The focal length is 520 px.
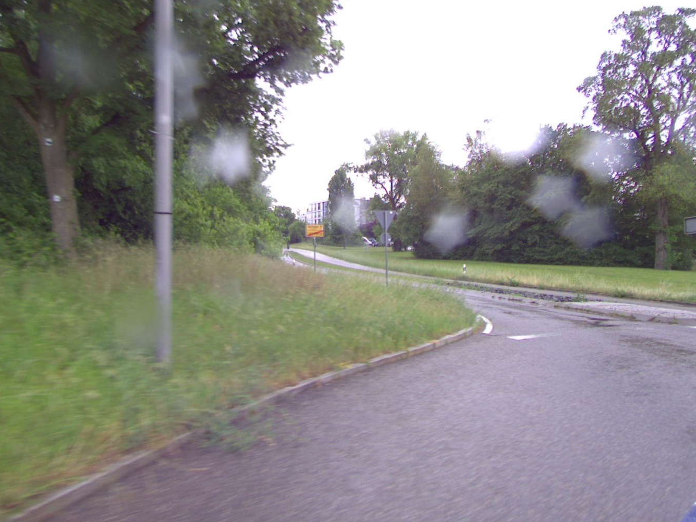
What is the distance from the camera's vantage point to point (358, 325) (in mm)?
7542

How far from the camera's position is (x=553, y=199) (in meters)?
53.4

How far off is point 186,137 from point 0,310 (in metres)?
8.16

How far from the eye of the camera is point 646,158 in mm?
49898

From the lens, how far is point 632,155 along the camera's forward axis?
48.7 m

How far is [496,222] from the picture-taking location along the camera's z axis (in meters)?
57.4

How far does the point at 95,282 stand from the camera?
6.26 m

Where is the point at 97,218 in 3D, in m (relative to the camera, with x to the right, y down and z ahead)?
(-9.75, -1.57, 19.24)

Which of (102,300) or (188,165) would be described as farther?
(188,165)

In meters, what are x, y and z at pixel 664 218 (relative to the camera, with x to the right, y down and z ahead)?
(26.51, -3.51, 46.51)

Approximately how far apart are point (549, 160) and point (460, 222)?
41.5ft

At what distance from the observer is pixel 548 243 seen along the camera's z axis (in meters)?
53.8

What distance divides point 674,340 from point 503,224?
157ft

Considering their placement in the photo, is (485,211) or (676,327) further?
(485,211)

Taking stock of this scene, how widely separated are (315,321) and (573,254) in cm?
4973

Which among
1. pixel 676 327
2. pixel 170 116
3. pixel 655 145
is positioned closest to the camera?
pixel 170 116

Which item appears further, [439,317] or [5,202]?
[5,202]

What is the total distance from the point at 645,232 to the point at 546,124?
15.9 m

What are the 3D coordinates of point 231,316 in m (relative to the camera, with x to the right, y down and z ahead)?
(-1.43, 0.65, 6.20)

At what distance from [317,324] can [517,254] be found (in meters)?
51.9

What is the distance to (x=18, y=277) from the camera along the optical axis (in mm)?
6357

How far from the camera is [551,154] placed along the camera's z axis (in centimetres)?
5575

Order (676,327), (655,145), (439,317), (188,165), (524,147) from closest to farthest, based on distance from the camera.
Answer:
(439,317) → (676,327) → (188,165) → (655,145) → (524,147)
